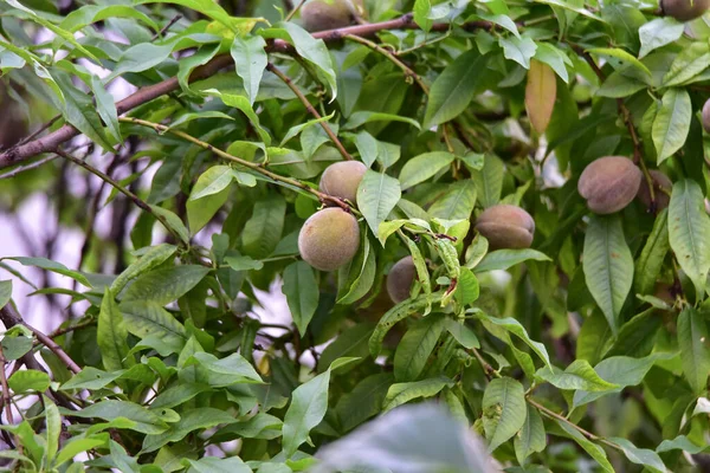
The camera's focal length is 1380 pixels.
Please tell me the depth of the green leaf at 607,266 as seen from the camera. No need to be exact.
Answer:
1.10m
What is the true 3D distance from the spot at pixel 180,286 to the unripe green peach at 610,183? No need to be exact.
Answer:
0.35m
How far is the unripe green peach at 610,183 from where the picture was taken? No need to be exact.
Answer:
1.10m
